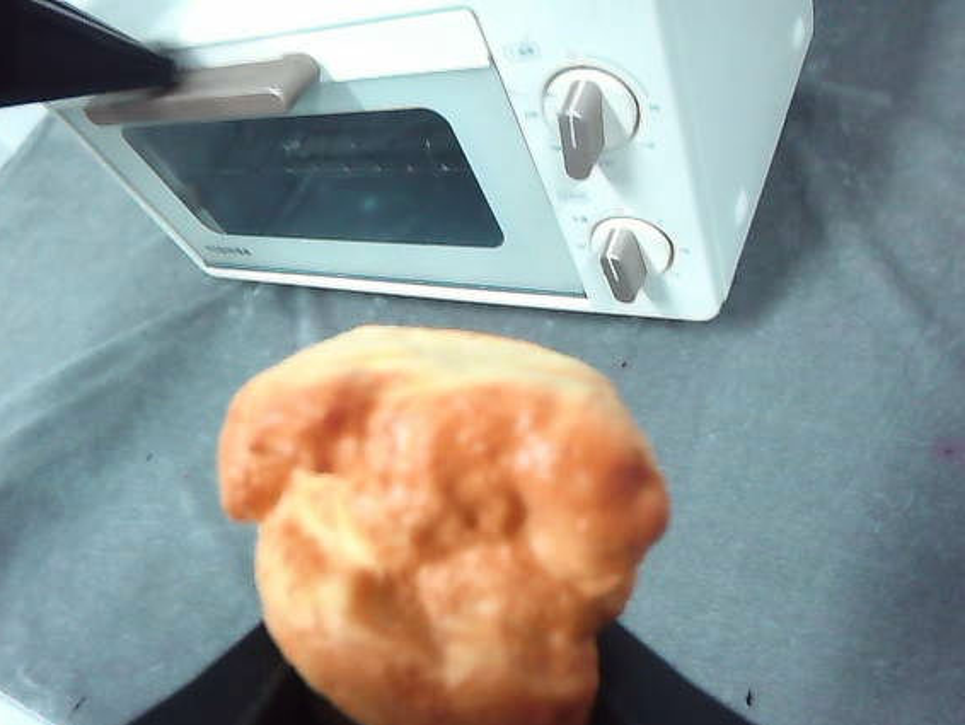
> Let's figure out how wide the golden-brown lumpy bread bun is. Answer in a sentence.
To fit around the golden-brown lumpy bread bun, the fingers should spread 46 millimeters.
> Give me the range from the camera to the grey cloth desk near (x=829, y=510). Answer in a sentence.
The estimated depth of the grey cloth desk from the camera is 327 millimeters.
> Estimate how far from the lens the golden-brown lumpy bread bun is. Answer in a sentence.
The depth of the golden-brown lumpy bread bun is 76 millimeters.
